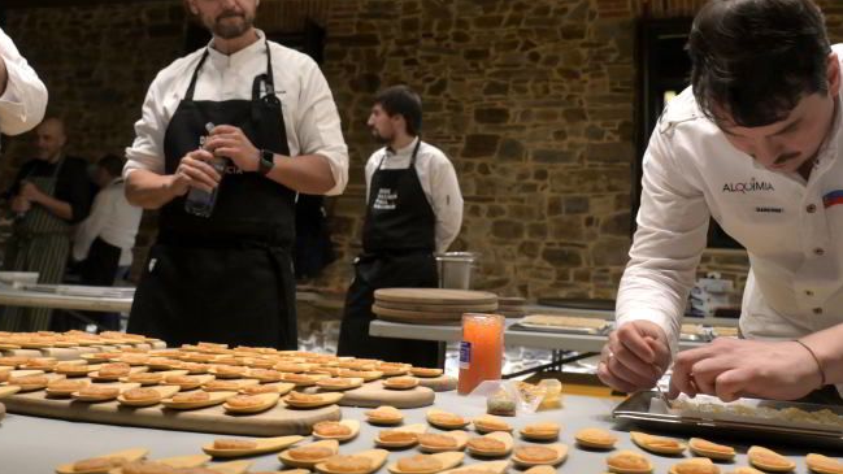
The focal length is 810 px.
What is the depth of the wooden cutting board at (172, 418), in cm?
92.2
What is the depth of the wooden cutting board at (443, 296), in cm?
257.5
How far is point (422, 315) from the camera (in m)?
2.57
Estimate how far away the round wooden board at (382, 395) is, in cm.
110.4
